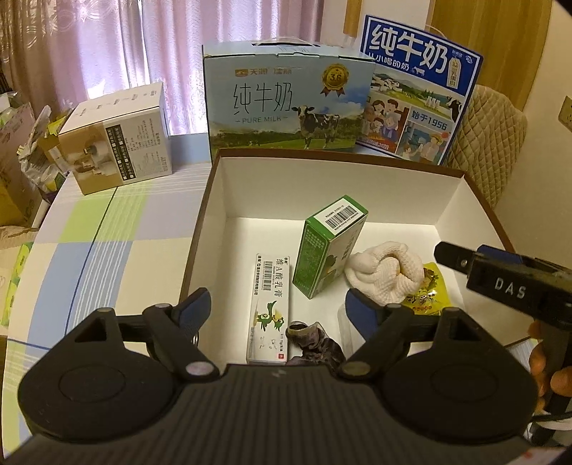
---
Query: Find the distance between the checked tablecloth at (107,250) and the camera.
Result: Its depth is about 32.4 centimetres.
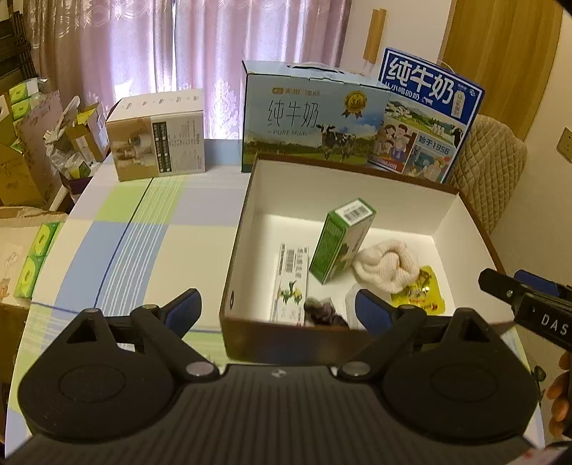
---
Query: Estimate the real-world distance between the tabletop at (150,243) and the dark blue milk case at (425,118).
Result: Best guess: 57.7 centimetres.
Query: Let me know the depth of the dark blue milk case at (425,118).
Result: I'd estimate 47.2 centimetres.
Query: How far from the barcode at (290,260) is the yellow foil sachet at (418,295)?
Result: Around 19.5 centimetres.
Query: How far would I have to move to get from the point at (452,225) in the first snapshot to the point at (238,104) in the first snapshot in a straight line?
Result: About 37.1 centimetres apart.
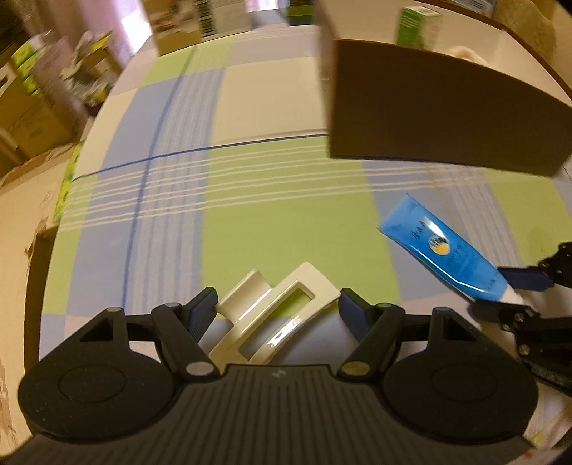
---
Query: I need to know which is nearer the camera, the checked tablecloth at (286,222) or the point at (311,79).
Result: The checked tablecloth at (286,222) is in front.
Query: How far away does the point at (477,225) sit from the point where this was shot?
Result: About 19.9 centimetres from the camera.
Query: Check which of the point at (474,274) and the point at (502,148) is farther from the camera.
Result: The point at (502,148) sits farther back.
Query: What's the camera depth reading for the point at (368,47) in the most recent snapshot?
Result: Roughly 13.9 centimetres.
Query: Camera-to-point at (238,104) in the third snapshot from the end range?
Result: I'd say 36.8 centimetres.
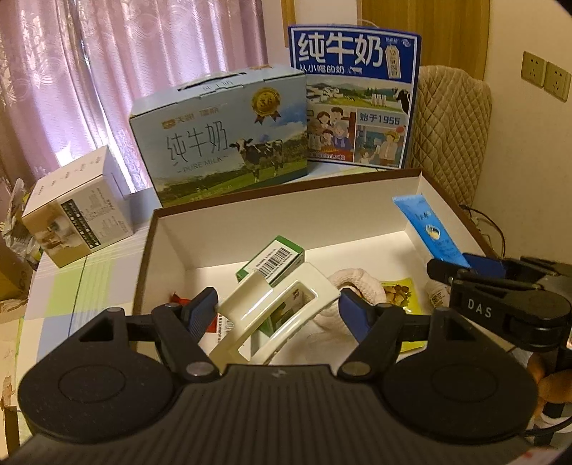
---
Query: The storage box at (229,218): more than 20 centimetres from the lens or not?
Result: yes
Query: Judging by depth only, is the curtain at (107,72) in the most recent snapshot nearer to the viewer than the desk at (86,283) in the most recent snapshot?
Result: no
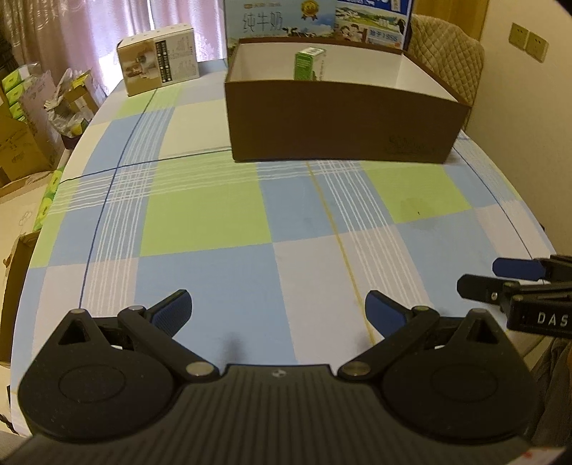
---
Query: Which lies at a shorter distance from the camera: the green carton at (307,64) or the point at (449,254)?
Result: The point at (449,254) is nearer the lens.
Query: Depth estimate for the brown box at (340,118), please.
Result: Depth: 30.9 centimetres.
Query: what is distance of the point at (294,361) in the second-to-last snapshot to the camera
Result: The point at (294,361) in the second-to-last snapshot sits about 26.5 centimetres away.
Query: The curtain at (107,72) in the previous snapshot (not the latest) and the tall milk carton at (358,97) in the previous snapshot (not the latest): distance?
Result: It comes to 117.0 centimetres.
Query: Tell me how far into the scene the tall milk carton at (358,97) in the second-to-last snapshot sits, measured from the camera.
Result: About 41.9 centimetres from the camera.
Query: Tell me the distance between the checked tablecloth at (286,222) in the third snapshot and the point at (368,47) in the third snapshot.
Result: I'd say 14.7 centimetres.
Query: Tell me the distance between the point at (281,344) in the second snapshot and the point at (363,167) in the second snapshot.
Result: 26.8 centimetres or so.
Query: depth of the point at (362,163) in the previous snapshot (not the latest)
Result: Its depth is about 51.2 centimetres.
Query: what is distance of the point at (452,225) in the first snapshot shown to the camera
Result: 34.3 centimetres.
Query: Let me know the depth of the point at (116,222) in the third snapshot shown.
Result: Its depth is about 23.0 centimetres.
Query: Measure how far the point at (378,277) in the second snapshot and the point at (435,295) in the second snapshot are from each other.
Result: ~10.9 centimetres
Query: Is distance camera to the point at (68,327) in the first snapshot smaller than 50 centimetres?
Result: yes
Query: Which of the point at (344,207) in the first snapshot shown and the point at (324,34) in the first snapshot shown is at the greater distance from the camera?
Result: The point at (324,34) in the first snapshot shown is further away.
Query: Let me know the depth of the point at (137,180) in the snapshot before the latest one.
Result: 131.0 centimetres or so.
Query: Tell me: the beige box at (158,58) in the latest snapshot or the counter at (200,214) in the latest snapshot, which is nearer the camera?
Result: That's the counter.
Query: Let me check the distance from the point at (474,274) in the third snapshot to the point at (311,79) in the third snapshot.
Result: Roughly 29.2 centimetres.
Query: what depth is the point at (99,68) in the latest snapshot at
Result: The point at (99,68) in the latest snapshot sits about 110.2 centimetres away.
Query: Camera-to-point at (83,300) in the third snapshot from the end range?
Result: Roughly 19.3 centimetres.
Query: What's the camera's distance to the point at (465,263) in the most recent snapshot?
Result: 26.1 centimetres from the camera.
